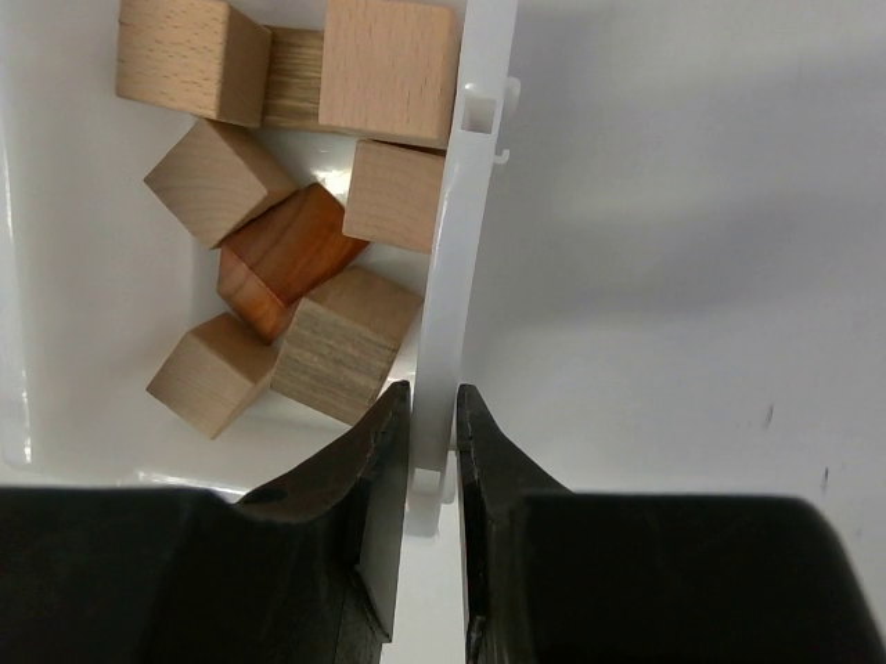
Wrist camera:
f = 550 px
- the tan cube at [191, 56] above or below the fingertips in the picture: above
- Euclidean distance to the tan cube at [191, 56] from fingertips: 13.0cm
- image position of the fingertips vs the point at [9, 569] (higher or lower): higher
